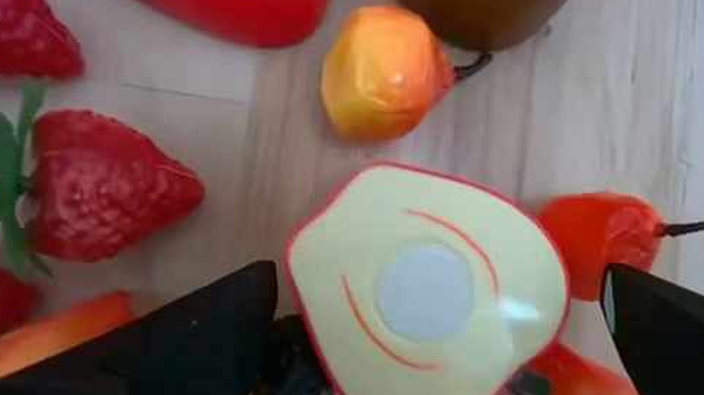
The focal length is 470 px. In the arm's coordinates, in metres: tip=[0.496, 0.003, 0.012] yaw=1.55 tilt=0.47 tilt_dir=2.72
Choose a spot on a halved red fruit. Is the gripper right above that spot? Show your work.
Halved red fruit: pixel (426, 299)
Going straight down, the gripper lands at: (442, 280)
Error right in the picture ≈ -0.008 m
Error up in the picture ≈ -0.002 m
Picture right, in the arm's axes = (cos(yaw), sin(yaw)) = (cos(1.55), sin(1.55)) = (0.021, 1.000)
Picture up, in the arm's axes = (-sin(yaw), cos(yaw)) = (-1.000, 0.021)
Move = error right · picture right + error up · picture up = -0.008 · (0.021, 1.000) + (-0.002) · (-1.000, 0.021) = (0.002, -0.008) m
Target = tip + move = (0.496, 0.003) + (0.002, -0.008) = (0.498, -0.005) m
Length of the move = √(0.002² + (-0.008)²) = 0.008 m
Lined up (within 0.02 m)? 0.008 < 0.02, so yes
